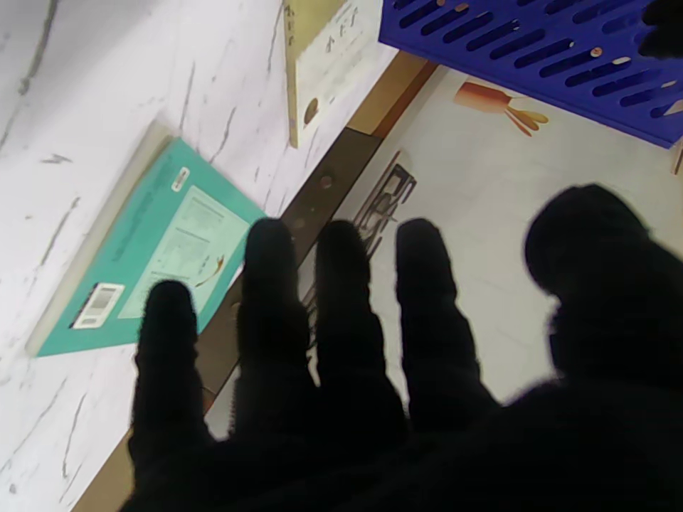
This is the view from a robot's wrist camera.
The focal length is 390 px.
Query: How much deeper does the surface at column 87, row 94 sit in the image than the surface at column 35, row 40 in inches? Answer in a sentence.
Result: The distance from the camera to the surface at column 87, row 94 exceeds that to the surface at column 35, row 40 by 1.3 inches.
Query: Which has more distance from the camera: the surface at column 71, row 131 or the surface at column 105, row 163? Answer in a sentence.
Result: For the surface at column 105, row 163 versus the surface at column 71, row 131, the deeper object is the surface at column 105, row 163.
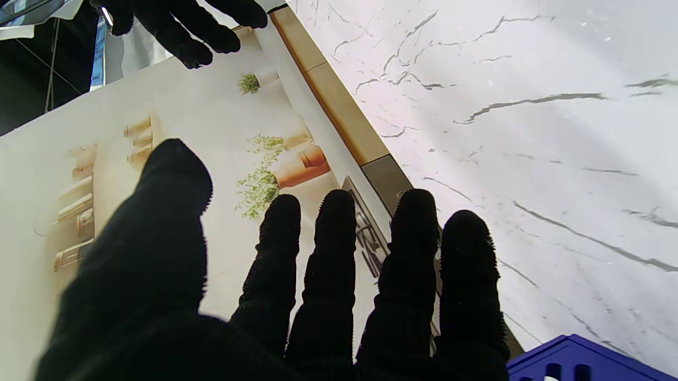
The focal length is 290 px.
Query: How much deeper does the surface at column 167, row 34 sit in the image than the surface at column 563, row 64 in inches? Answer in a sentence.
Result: The distance from the camera to the surface at column 167, row 34 exceeds that to the surface at column 563, row 64 by 2.8 inches.
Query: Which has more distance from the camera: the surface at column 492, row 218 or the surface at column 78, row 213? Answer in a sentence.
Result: For the surface at column 78, row 213 versus the surface at column 492, row 218, the deeper object is the surface at column 78, row 213.
